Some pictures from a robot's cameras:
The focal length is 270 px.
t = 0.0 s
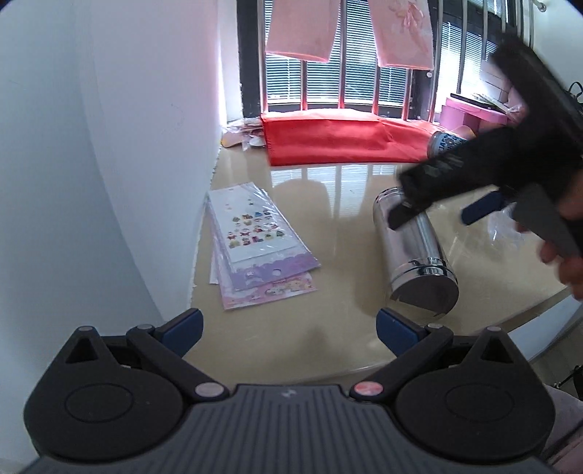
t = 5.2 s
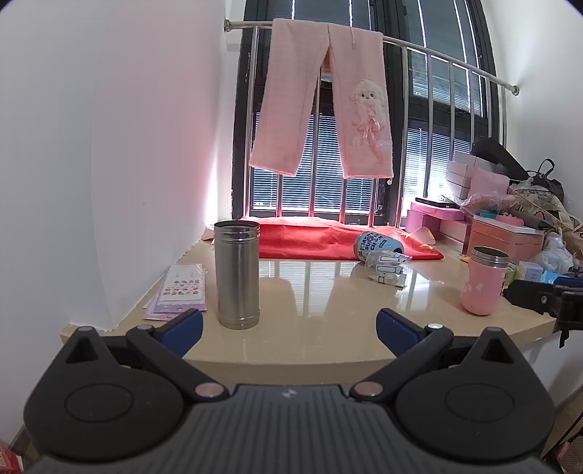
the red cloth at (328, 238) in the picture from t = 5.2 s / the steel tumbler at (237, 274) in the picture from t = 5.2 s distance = 526 mm.
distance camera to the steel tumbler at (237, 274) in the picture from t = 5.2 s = 365 mm.
